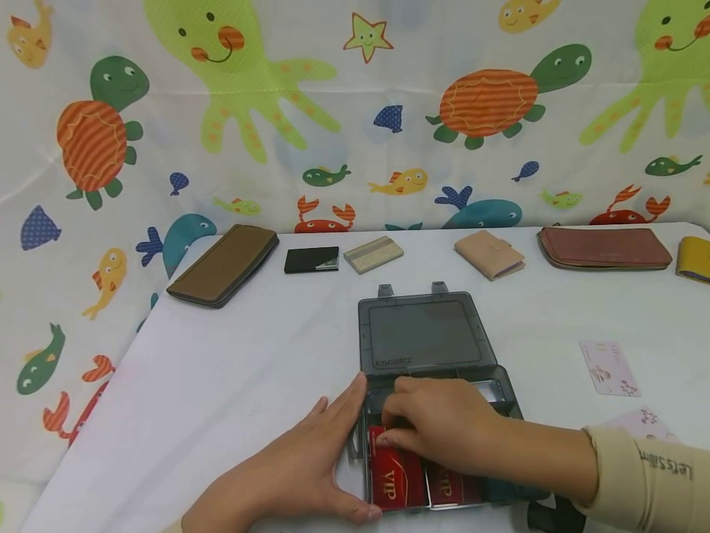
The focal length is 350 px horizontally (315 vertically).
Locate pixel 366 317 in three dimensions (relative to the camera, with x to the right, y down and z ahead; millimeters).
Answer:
(18, 88, 544)

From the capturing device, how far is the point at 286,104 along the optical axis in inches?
20.75

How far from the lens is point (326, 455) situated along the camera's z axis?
0.345 meters

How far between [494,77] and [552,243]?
31.6cm

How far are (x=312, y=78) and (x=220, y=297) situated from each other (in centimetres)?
39.3

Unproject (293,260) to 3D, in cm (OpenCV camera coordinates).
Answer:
(-11.2, -1.3, 64.4)

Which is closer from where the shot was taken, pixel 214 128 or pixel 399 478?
pixel 399 478

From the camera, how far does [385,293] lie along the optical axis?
1.876 feet

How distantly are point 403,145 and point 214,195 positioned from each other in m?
0.362

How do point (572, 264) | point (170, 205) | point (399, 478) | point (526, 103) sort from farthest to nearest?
point (170, 205)
point (572, 264)
point (526, 103)
point (399, 478)

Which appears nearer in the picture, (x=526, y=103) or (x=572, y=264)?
(x=526, y=103)

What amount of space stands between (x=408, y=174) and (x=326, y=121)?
170mm

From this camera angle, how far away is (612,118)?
51.9cm

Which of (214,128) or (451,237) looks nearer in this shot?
(214,128)

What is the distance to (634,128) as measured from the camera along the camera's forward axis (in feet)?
1.742

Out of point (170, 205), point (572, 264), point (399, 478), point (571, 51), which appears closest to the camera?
point (399, 478)

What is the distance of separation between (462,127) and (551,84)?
0.137 meters

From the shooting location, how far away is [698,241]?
570mm

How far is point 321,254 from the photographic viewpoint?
65.0 cm

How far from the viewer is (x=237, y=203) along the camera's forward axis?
67.8 cm

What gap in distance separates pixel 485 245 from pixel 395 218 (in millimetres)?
191

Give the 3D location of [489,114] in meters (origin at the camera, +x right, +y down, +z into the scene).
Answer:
(0.209, -0.263, 0.527)

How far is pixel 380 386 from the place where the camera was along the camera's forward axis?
449mm
